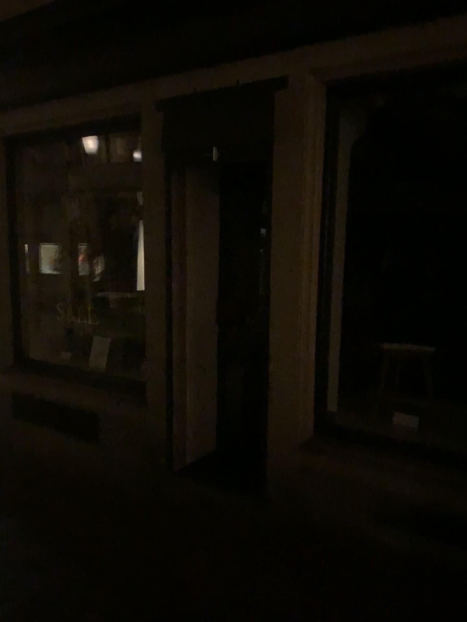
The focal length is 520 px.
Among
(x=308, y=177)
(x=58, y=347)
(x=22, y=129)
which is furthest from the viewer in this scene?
(x=58, y=347)

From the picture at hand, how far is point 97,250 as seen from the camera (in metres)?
4.68

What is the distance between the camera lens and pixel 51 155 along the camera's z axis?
4418mm

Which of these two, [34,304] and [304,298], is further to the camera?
[34,304]

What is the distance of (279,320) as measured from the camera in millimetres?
3023

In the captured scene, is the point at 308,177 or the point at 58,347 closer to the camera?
the point at 308,177

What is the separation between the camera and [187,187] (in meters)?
3.61

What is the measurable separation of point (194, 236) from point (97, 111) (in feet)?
3.59

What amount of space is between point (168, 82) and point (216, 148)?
542 millimetres

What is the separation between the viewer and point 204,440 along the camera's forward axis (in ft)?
13.1

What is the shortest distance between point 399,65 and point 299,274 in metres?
1.15

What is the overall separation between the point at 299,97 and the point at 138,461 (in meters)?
2.68

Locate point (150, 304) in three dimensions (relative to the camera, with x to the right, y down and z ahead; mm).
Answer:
(-543, -3, 3439)

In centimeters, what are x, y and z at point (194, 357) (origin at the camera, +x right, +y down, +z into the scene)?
(-28, 39, 380)

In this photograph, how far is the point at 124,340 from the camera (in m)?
4.62

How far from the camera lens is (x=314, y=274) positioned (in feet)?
9.63

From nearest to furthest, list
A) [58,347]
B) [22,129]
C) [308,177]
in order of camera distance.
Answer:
[308,177] → [22,129] → [58,347]

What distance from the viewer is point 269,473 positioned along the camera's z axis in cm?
314

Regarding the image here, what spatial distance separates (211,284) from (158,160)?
3.23ft

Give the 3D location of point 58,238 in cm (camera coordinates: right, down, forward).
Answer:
(-156, -59, 464)

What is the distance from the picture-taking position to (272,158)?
9.59ft

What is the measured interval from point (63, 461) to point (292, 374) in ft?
6.81

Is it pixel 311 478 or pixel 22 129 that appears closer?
pixel 311 478
